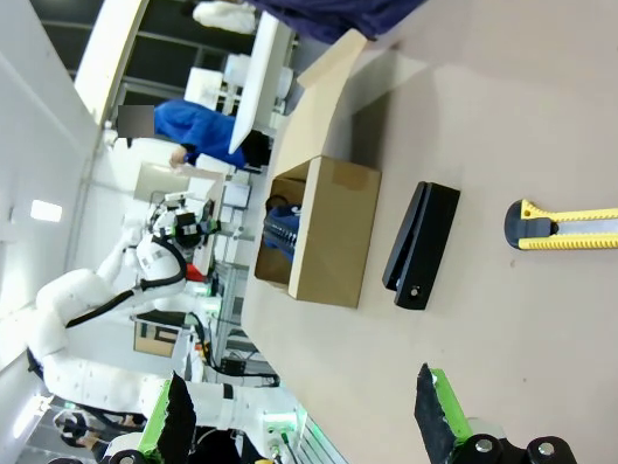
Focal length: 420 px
Estimate how far the yellow knife near (588,227) lies from the black stapler near (423,246) in the physical scene. (Unit: cm) No need to be exact.
Answer: 17
Give me the direct distance from the spot at (221,23) to the spot at (176,202). (Unit: cm) No need to be exact.
Answer: 515
Judge whether the yellow knife near (588,227) lies more than 10 centimeters away from the camera. Write 1 for yes and 0 for no.
Answer: 1
If I'm looking through this camera, how far away is the spot at (71,430)? (Unit: cm) No need to be exact.
Answer: 208
Tell me whether the spot at (221,23) is closer to the camera than the spot at (368,156). Write 1 for yes and 0 for no.
Answer: 0
Range to the black stapler near (423,246)? (Unit: cm) No need to be exact.
Answer: 39
Give the depth of the spot at (304,332) relative to the camera. (Unit: cm) No need to be exact.
Answer: 70
